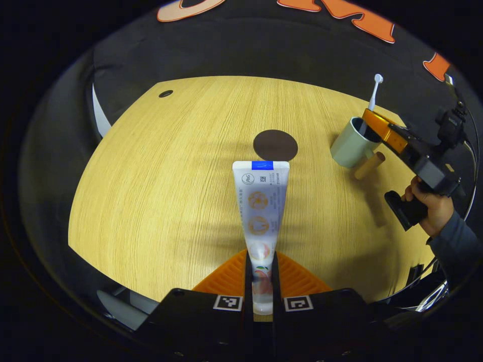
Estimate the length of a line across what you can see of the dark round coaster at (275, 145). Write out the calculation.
Physical size ≈ 9.5 cm
Edges: (253, 145), (297, 145)
Size in the image = 297 - 253 = 44 px
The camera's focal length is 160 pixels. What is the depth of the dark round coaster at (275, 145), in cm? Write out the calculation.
Depth = focal length × physical size / size in the image = 160 × 9.5 / 44 = 34.5 cm
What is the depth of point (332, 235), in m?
0.24
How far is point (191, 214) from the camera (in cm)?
25.0
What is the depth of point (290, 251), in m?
0.23
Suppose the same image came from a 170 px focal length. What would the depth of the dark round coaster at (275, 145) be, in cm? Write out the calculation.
Depth = focal length × physical size / size in the image = 170 × 9.5 / 44 = 36.7 cm
